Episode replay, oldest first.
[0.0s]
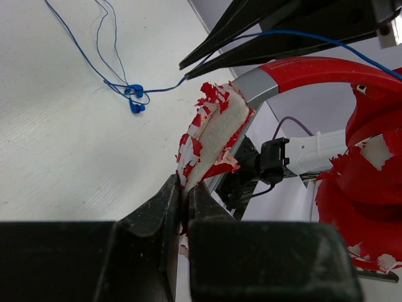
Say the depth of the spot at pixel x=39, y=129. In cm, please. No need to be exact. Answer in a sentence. The distance between the lens and the spot at pixel x=39, y=129 is 33cm.
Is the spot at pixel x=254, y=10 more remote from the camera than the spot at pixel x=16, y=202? No.
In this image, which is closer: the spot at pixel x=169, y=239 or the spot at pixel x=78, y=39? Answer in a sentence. Looking at the spot at pixel x=169, y=239 and the spot at pixel x=78, y=39, what sits nearer the lens is the spot at pixel x=169, y=239.
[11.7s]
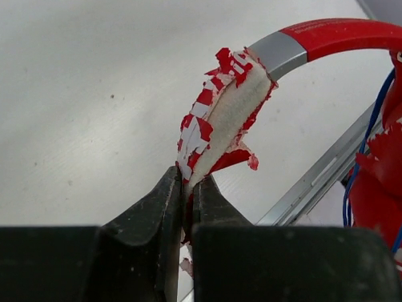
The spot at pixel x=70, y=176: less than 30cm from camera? No.
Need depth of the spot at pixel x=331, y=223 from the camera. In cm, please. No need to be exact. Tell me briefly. The camera depth at the spot at pixel x=331, y=223 is 51cm.
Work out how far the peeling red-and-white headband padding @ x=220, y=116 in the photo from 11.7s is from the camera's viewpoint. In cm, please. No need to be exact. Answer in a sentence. The distance between the lens and the peeling red-and-white headband padding @ x=220, y=116 in the photo from 11.7s is 10cm.
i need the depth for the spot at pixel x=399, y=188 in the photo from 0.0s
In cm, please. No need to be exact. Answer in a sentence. The spot at pixel x=399, y=188 in the photo from 0.0s appears at a camera distance of 14cm.
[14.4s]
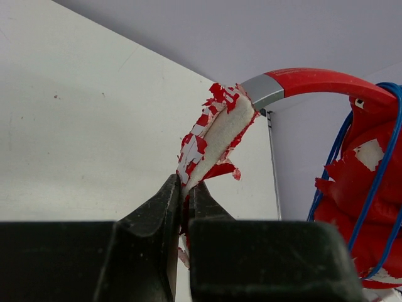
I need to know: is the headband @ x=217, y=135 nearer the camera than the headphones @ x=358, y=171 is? Yes.
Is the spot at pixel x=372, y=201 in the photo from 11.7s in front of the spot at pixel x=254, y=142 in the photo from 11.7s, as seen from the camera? Yes.
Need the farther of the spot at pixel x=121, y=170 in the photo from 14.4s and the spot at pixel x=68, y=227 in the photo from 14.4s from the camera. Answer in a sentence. Of the spot at pixel x=121, y=170 in the photo from 14.4s and the spot at pixel x=68, y=227 in the photo from 14.4s, the one sitting further away is the spot at pixel x=121, y=170 in the photo from 14.4s.
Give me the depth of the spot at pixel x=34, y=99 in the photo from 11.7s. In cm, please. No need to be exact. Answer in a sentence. Along the camera's viewing axis, the spot at pixel x=34, y=99 in the photo from 11.7s is 38cm out.
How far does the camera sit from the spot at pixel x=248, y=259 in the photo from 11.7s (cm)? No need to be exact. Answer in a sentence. The distance from the camera to the spot at pixel x=248, y=259 in the photo from 11.7s is 3cm.
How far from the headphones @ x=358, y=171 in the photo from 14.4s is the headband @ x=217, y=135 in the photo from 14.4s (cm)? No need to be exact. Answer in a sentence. A straight line from the headband @ x=217, y=135 in the photo from 14.4s to the headphones @ x=358, y=171 in the photo from 14.4s would be 9cm long.
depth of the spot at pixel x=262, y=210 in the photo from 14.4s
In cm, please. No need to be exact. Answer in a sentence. The camera depth at the spot at pixel x=262, y=210 in the photo from 14.4s is 75cm.
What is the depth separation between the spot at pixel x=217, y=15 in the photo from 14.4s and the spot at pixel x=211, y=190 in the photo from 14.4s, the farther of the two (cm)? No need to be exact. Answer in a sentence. The additional distance from the camera to the spot at pixel x=211, y=190 in the photo from 14.4s, beyond the spot at pixel x=217, y=15 in the photo from 14.4s, is 10cm.
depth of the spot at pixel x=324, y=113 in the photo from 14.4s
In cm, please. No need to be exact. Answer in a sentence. The distance from the camera to the spot at pixel x=324, y=113 in the photo from 14.4s is 82cm.
